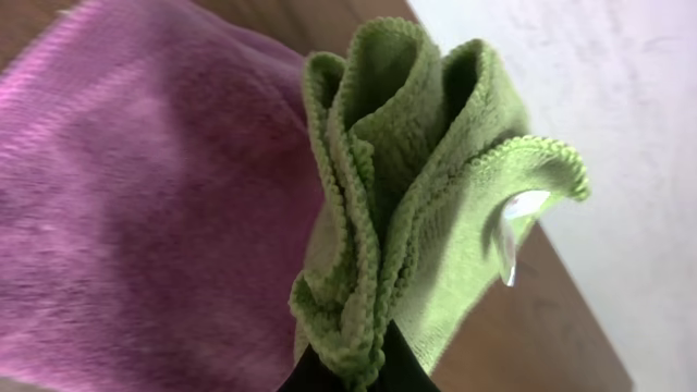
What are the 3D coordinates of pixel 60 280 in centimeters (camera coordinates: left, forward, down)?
(13.1, 15.8, 3.8)

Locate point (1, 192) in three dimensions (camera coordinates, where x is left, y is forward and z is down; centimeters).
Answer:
(14.6, 14.6, -0.2)

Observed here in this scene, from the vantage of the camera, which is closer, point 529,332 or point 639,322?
point 529,332

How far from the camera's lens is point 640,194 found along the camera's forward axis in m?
0.454

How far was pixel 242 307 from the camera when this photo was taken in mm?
209

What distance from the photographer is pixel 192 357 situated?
19.2 centimetres

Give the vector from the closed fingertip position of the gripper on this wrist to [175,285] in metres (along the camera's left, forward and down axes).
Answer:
(0.093, 0.093, 0.014)

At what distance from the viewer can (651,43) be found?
1.048 feet

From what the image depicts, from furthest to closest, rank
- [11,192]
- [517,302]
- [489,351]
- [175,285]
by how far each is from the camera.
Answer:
[517,302] → [489,351] → [175,285] → [11,192]

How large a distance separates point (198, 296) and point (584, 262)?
64.2 centimetres

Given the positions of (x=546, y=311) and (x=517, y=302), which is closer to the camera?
(x=517, y=302)

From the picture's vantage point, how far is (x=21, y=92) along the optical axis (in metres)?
0.147

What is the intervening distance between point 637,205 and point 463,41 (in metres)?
0.335

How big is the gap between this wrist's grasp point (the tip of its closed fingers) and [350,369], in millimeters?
34

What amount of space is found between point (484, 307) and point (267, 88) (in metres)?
0.370

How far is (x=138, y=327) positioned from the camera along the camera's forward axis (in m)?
0.177

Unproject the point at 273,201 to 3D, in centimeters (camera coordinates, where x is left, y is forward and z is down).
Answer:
(4.9, 22.3, 0.3)

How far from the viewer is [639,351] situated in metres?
0.798

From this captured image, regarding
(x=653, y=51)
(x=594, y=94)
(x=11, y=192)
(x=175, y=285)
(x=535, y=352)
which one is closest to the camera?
(x=11, y=192)

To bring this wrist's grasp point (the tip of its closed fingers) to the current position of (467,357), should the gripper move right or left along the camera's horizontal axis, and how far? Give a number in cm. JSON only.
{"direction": "right", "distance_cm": 13.8}

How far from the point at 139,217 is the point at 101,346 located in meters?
0.064

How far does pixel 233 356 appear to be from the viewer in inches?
8.03

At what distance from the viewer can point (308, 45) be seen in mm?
269

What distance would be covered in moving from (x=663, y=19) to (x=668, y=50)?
1.25 inches

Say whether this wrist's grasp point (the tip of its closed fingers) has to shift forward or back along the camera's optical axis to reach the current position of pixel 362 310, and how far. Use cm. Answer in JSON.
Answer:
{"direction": "back", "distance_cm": 2.1}

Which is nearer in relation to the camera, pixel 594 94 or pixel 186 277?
pixel 186 277
